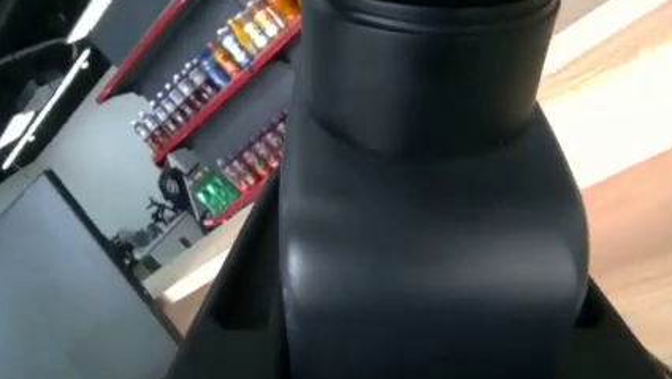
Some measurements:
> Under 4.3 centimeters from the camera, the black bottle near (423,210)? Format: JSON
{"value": false}
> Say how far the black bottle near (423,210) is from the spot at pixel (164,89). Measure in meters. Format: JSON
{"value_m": 2.419}
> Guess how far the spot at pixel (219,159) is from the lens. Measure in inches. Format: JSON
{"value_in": 99.6}
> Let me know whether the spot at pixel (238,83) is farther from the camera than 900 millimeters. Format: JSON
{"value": true}
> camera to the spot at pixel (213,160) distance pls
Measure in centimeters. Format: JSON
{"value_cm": 254.6}
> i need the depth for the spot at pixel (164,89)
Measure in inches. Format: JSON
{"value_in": 91.2}
